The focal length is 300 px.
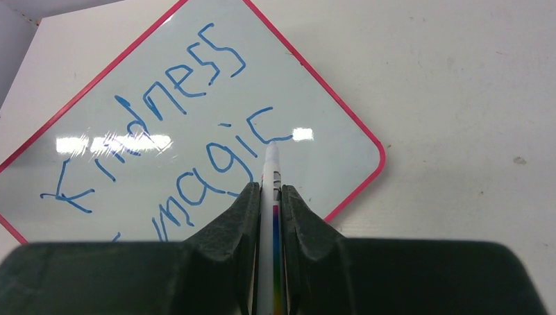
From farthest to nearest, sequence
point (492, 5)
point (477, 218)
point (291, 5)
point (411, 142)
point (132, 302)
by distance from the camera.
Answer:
point (291, 5)
point (492, 5)
point (411, 142)
point (477, 218)
point (132, 302)

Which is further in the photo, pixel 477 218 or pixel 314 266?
pixel 477 218

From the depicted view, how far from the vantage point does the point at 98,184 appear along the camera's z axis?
31.3 cm

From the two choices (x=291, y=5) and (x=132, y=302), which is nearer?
(x=132, y=302)

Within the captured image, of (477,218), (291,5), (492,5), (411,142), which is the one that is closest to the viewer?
(477,218)

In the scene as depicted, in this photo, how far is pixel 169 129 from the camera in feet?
1.033

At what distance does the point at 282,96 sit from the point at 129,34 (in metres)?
0.459

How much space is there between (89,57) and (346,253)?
0.741 m

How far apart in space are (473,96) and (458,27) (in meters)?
0.107

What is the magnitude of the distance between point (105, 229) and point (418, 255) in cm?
35.0

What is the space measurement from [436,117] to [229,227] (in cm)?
34.6

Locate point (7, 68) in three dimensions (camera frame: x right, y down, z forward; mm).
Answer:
(-647, -214, 706)

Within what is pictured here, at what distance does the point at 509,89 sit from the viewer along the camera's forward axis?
13.67 inches

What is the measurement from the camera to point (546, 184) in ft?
0.995

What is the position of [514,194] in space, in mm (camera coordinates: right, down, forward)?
(244, 38, 308)

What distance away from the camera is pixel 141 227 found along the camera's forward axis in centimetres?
31.6

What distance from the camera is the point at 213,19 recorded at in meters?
0.314

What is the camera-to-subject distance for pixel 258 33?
0.317 meters

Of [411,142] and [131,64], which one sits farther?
[411,142]

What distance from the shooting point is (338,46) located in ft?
1.441

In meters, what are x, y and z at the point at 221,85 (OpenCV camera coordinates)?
(-0.060, -0.076, 0.316)

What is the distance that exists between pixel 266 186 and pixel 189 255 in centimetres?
9.9

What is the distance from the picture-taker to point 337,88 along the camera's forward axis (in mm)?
414
